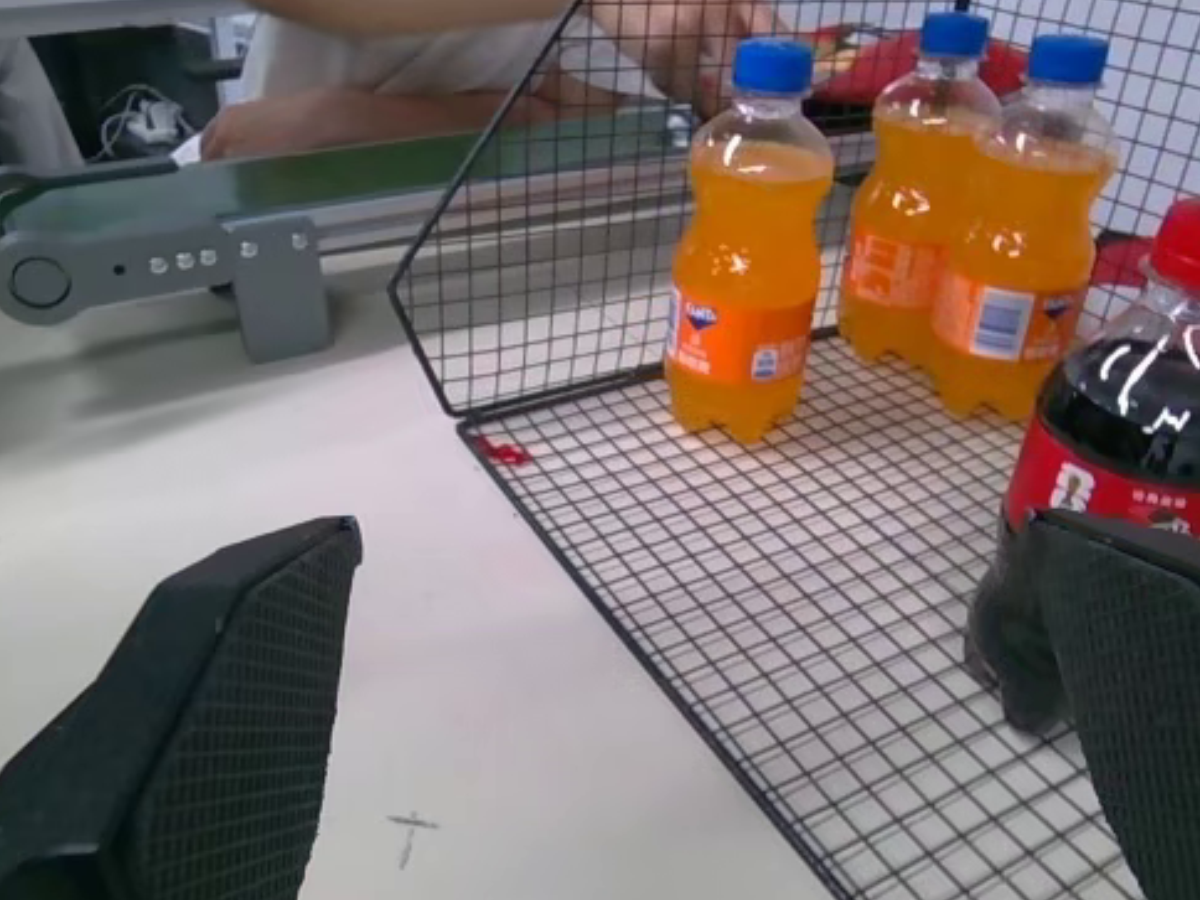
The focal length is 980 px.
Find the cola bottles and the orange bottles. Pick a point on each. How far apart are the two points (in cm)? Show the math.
Cola bottles: pixel (1134, 442), depth ≈ 27.4 cm
Orange bottles: pixel (913, 221), depth ≈ 46.7 cm
Difference in the image plane ≈ 11.6 cm
Depth difference = 46.7 - 27.4 = 19.3 cm
Straight-line distance = √(difference in the image plane² + depth difference²) = √(11.6² + 19.3²) = 22.5 cm
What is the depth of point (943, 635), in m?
0.337
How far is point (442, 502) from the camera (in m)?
0.393
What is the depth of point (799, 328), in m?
0.419
